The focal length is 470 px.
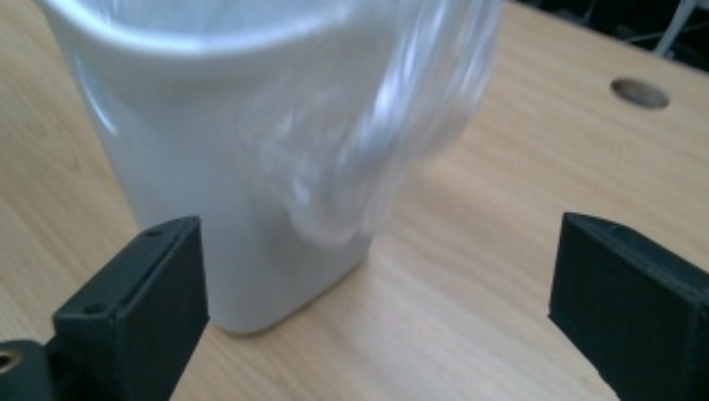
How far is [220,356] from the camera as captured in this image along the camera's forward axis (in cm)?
21.8

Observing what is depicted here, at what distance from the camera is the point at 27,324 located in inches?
8.64

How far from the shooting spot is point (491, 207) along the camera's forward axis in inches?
12.06

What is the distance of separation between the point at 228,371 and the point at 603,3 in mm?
2301

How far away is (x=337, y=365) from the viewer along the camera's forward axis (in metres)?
0.22

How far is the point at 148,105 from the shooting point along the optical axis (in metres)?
0.13

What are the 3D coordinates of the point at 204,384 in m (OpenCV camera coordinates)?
(-0.067, 0.083, 0.208)

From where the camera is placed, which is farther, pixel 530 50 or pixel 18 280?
pixel 530 50

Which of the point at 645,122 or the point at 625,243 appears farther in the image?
the point at 645,122

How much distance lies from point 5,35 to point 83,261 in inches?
10.99

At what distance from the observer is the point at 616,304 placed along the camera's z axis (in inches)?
3.18

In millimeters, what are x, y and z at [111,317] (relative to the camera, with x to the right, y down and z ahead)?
(-32, 16, 61)

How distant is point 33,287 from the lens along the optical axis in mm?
234

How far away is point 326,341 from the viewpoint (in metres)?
0.23

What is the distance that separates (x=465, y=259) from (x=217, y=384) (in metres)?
0.15

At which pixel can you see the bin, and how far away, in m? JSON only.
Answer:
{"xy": [230, 170], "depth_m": 0.147}

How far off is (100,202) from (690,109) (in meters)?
0.47

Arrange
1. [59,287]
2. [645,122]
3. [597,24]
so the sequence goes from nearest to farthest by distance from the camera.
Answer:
[59,287]
[645,122]
[597,24]
